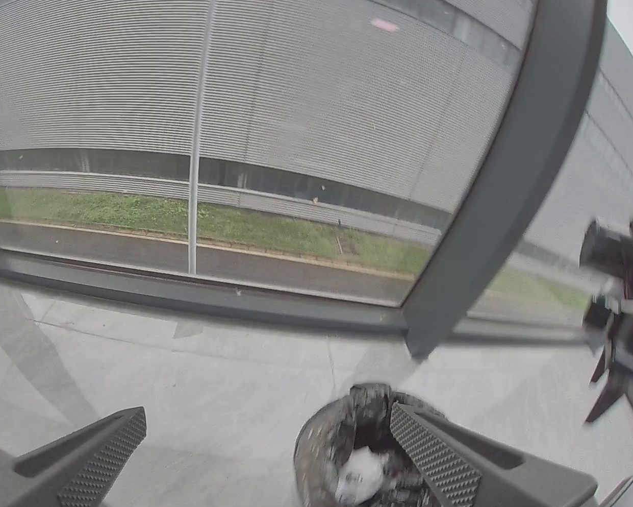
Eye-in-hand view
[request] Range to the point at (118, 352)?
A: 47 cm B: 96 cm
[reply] A: 47 cm
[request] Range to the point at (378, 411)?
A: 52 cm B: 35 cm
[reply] B: 35 cm
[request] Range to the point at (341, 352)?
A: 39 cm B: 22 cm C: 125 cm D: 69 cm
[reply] D: 69 cm
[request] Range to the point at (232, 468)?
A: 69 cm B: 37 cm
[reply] B: 37 cm
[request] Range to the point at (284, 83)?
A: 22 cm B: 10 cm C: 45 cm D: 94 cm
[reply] C: 45 cm
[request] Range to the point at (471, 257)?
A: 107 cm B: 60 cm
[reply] B: 60 cm
